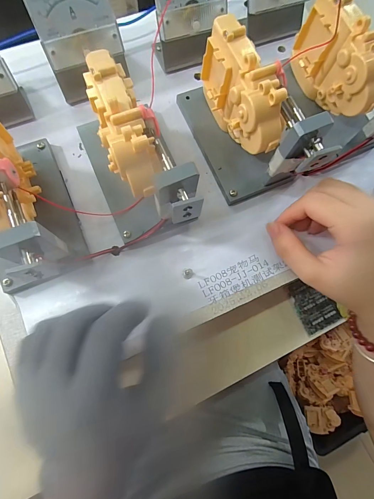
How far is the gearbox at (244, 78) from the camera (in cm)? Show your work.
Edge pixels: (217, 16), (269, 152)
True span ≈ 11.5 cm
Span in pixels = √((269 − 217)² + (152 − 16)²) = 146 px
Focal length ≈ 280 px
Distance = focal length × true span / span in pixels = 280 × 11.5 / 146 = 22.1 cm
